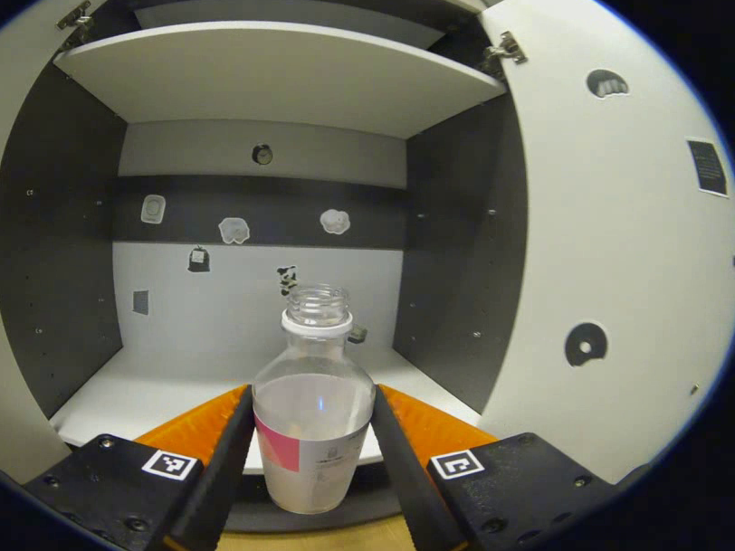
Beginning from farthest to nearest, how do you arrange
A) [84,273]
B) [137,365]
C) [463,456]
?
[137,365] → [84,273] → [463,456]

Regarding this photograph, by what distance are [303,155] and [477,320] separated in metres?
0.35

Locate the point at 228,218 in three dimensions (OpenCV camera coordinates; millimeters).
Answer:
(-195, -92, 369)

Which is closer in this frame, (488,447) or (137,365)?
(488,447)

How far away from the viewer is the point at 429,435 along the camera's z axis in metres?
0.10

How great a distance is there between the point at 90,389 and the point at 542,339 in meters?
0.50

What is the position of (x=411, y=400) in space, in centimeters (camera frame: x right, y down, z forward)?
(2.3, 6.7, 12.6)

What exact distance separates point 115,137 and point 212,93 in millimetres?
176

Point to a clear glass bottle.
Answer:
(312, 403)

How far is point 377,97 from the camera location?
0.29 metres

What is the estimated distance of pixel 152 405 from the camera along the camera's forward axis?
23.4cm

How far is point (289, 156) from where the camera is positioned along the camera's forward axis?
0.38 m

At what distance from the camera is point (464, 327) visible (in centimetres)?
33.4

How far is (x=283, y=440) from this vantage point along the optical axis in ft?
0.33

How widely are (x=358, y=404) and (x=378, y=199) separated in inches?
15.05

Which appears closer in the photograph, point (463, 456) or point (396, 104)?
point (463, 456)

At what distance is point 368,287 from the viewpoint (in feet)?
1.55

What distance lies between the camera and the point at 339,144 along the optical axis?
40.1 centimetres
